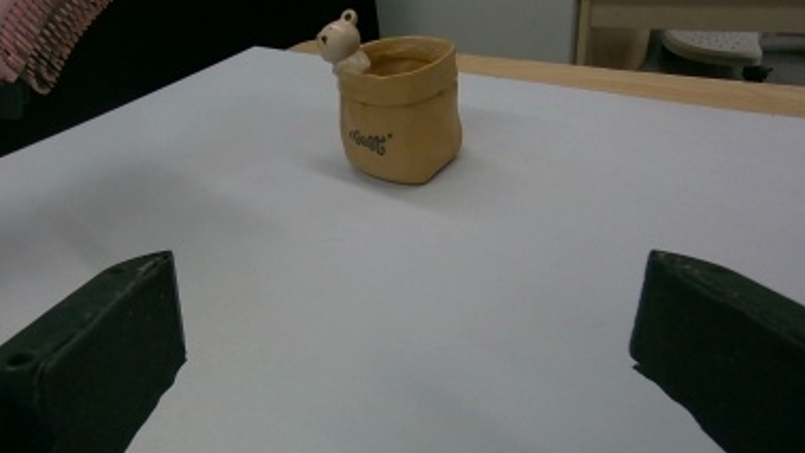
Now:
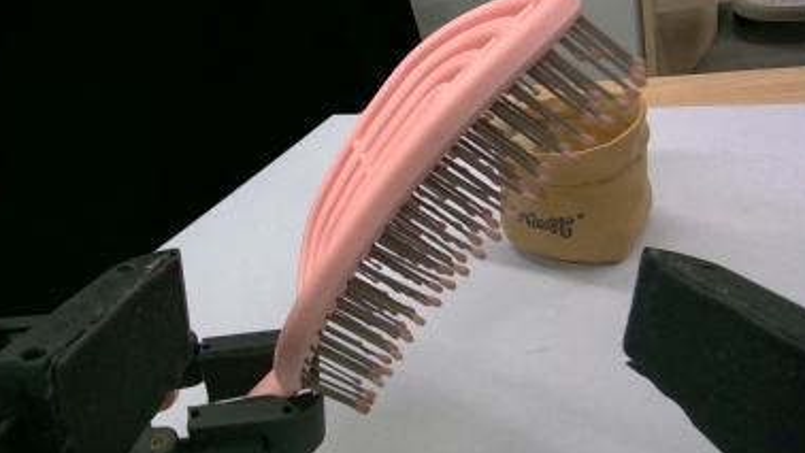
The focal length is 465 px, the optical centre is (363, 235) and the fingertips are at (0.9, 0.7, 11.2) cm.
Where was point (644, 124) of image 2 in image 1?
[449, 64]
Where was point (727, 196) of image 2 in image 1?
[520, 148]
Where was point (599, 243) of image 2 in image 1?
[406, 164]
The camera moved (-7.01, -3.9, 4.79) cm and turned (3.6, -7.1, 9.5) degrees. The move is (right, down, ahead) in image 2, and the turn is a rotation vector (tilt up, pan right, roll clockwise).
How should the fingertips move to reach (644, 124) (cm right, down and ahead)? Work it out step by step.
Same point in image 1: (449, 64)
Lens distortion: small
Corrected for the turn = (449, 64) rotated by (-3.6, 7.1, -9.5) degrees = (480, 76)
Shift in x = 480 - 644 = -164 px
Pixels from centre = 480 - 363 = 117 px
Depth = (focal length * move right - pixels from centre * move ahead) / shift = (465 * (-7.01) - 117 * 4.79) / (-164) = (-3259.65 - 560.43) / (-164) = -3820.08 / (-164) = 23.3 cm
Right of the camera = (x - centre x) * depth / focal length = (644 - 363) * 23.3 / 465 = 14.1 cm
Down from the camera = (y - centre y) * depth / focal length = (124 - 235) * 23.3 / 465 = -5.6 cm
Offset = (right, down, depth) - fingertips = (14.1, -5.6, 23.3) - (0.9, 0.7, 11.2) = (13.2, -6.3, 12.1) cm
Would the fingertips close on that exact spot? no
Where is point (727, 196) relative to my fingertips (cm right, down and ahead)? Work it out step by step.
Same point in image 1: (520, 148)
Lens distortion: small
Corrected for the turn = (520, 148) rotated by (-3.6, 7.1, -9.5) degrees = (570, 144)
Shift in x = 570 - 727 = -157 px
Pixels from centre = 570 - 363 = 207 px
Depth = (focal length * move right - pixels from centre * move ahead) / shift = (465 * (-7.01) - 207 * 4.79) / (-157) = (-3259.65 - 991.53) / (-157) = -4251.18 / (-157) = 27.1 cm
Right of the camera: about 21.5 cm
Down from the camera: about -2.3 cm
Offset = (right, down, depth) - fingertips = (21.5, -2.3, 27.1) - (0.9, 0.7, 11.2) = (20.6, -3.0, 15.9) cm
Would the fingertips close on that exact spot? no
